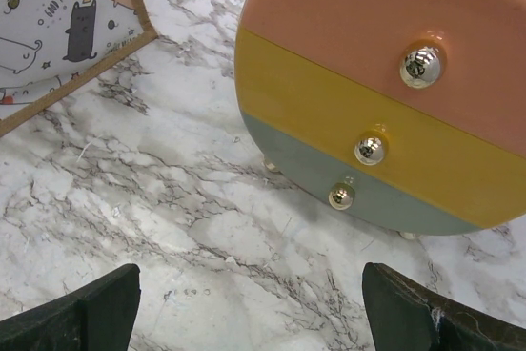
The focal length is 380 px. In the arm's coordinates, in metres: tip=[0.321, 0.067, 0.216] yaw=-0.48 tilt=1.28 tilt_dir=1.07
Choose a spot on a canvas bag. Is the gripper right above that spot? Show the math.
Canvas bag: pixel (32, 46)
Going straight down, the gripper lands at: (242, 332)
Offset right in the image ≈ -0.204 m
Offset up in the image ≈ 0.253 m
Image right, in the arm's axes = (cos(yaw), sin(yaw)) = (cos(-0.48), sin(-0.48)) = (0.887, -0.462)
Image up, in the arm's axes = (-sin(yaw), cos(yaw)) = (0.462, 0.887)
Move = offset right * image right + offset up * image up = -0.204 * (0.887, -0.462) + 0.253 * (0.462, 0.887) = (-0.064, 0.319) m
Target = tip + move = (0.321, 0.067) + (-0.064, 0.319) = (0.257, 0.386) m
Length of the move = sqrt((-0.064)^2 + 0.319^2) = 0.325 m
Lined up (within 0.02 m)? 0.325 >= 0.02, so no
